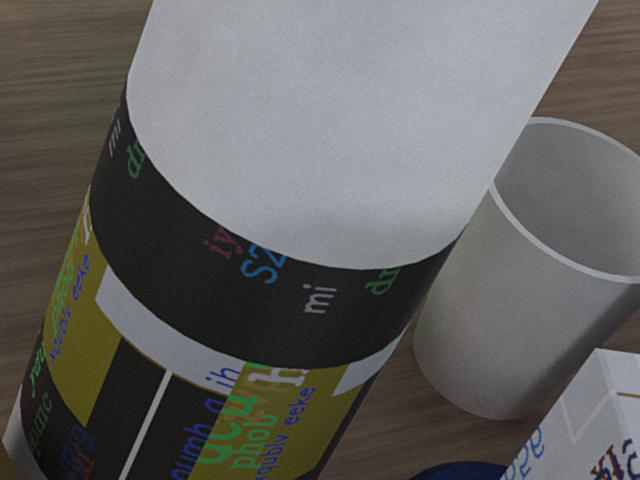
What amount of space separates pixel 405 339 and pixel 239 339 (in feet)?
0.689

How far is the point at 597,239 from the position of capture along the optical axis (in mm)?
545

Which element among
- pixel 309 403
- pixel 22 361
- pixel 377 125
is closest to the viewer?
pixel 377 125

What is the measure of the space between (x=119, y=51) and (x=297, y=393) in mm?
280

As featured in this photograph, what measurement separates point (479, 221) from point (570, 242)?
0.224ft

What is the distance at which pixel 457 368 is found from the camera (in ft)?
1.738

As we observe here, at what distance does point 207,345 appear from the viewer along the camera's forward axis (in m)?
0.355

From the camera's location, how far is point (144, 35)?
343mm

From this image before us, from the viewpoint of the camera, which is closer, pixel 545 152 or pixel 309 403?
pixel 309 403

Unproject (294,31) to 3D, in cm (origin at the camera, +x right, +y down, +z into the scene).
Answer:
(-0.5, -4.0, 29.7)

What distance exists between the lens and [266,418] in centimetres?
37.2

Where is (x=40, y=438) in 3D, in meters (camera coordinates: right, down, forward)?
(-0.074, 0.053, 0.409)

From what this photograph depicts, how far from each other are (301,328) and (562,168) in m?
0.215

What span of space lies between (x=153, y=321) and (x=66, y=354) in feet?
0.136

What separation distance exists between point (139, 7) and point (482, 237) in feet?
0.699

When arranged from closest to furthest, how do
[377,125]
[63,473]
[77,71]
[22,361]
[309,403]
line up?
[377,125]
[309,403]
[63,473]
[22,361]
[77,71]

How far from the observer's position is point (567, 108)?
27.39 inches

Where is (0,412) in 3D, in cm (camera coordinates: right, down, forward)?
(-9.8, 5.3, 47.1)

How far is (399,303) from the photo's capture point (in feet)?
1.175

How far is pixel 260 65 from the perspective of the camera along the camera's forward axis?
12.03 inches

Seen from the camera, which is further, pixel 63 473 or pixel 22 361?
pixel 22 361

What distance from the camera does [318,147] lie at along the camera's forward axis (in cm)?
31.2

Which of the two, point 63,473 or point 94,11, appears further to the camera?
point 94,11
